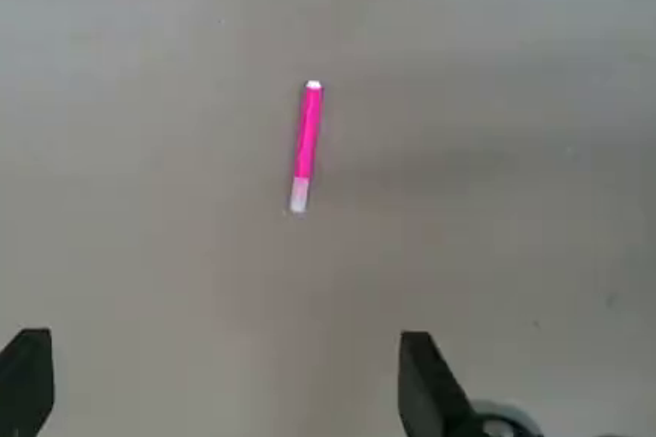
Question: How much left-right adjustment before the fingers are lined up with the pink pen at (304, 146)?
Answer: Just about 0.044 m to the right.

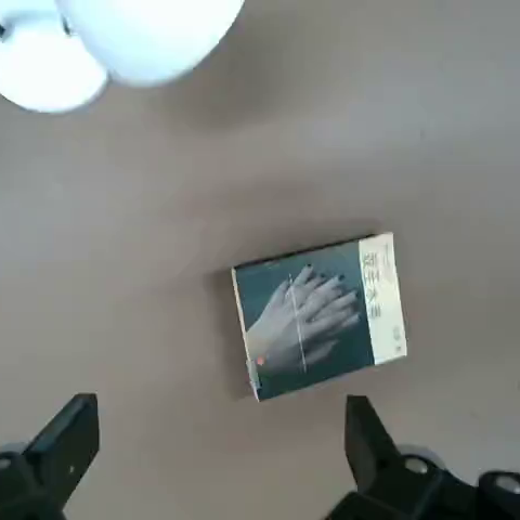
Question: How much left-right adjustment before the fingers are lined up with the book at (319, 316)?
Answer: Just about 0.089 m to the right.

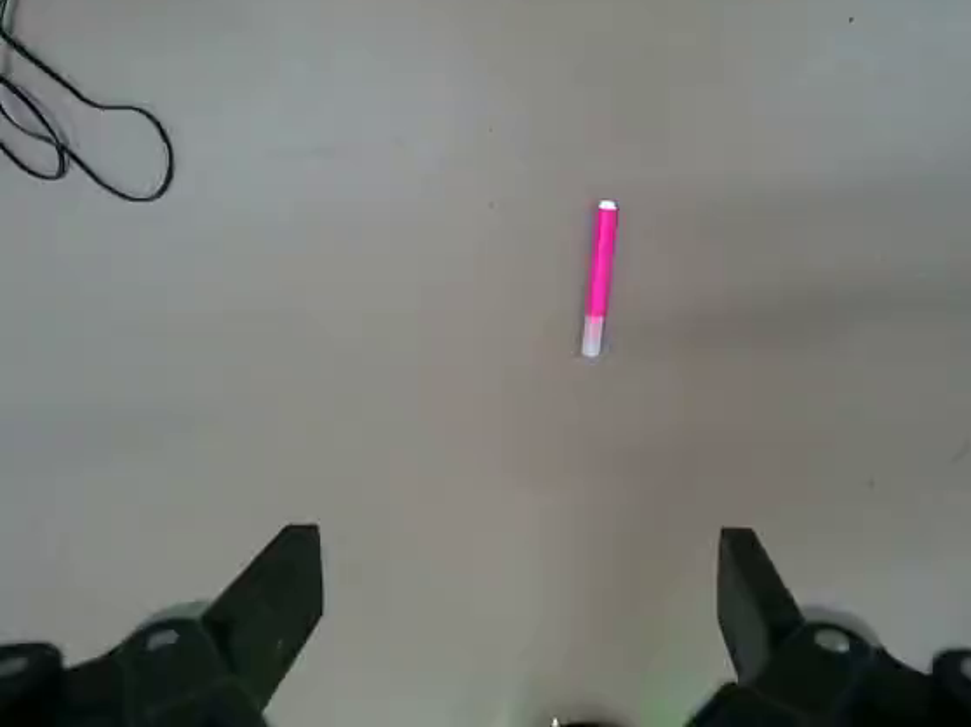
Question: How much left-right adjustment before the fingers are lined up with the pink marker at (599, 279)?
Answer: Just about 0.034 m to the right.

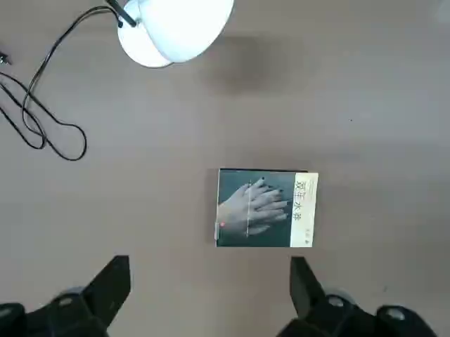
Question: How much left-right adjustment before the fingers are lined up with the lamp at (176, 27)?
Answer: Just about 0.045 m to the left.

